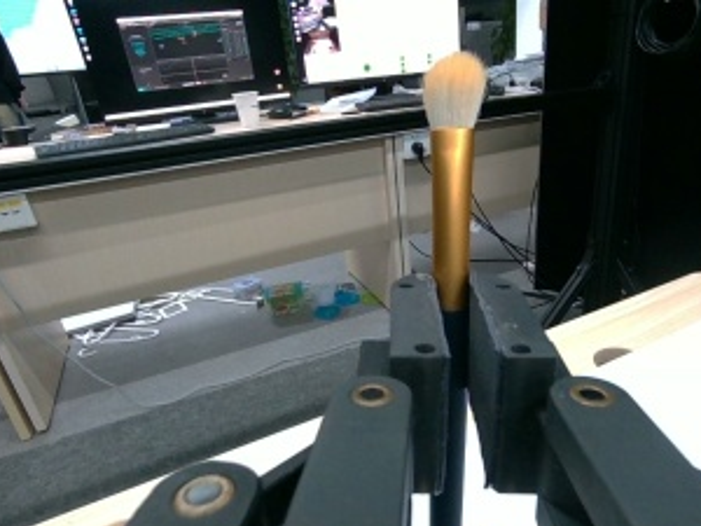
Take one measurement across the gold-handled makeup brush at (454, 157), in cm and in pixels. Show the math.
Actual span ≈ 5.1 cm
Edges: (454, 54), (454, 309)
Apparent span = 309 - 54 = 255 px
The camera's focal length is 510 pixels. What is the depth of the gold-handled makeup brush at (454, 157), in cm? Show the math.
Distance from the camera = focal length · actual span / apparent span = 510 · 5.1 / 255 = 10.2 cm
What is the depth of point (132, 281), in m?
1.438
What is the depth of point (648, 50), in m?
1.198
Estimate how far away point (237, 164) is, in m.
1.428
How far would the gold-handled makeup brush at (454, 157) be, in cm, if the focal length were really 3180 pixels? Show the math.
Distance from the camera = focal length · actual span / apparent span = 3180 · 5.1 / 255 = 63.6 cm
